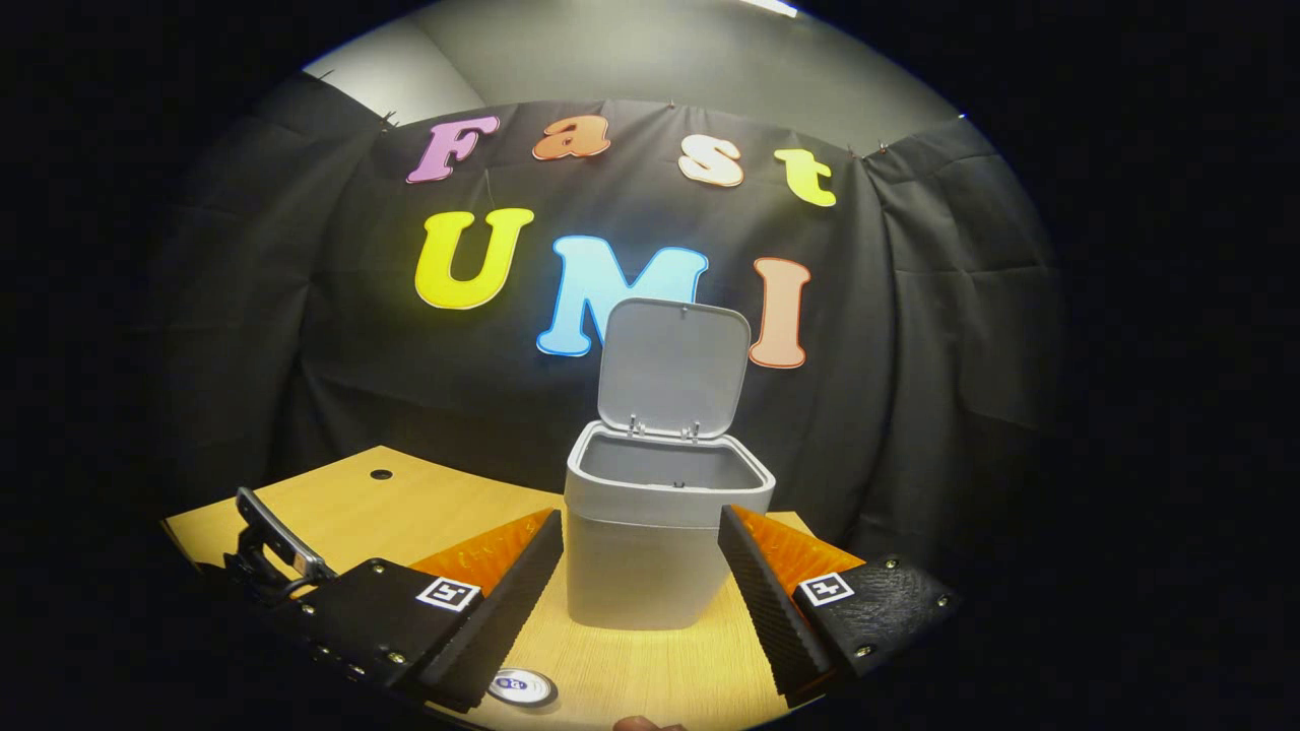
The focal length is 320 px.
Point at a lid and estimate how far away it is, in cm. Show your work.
Pixel: (674, 358)
Endpoints: (602, 360), (742, 377)
Size in the image = √((742 - 602)² + (377 - 360)²) = 141 px
Actual size ≈ 19.2 cm
Distance = focal length · actual size / size in the image = 320 · 19.2 / 141 = 43.6 cm
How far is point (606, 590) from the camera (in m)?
0.258
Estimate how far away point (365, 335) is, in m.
0.611
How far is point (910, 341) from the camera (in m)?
0.651
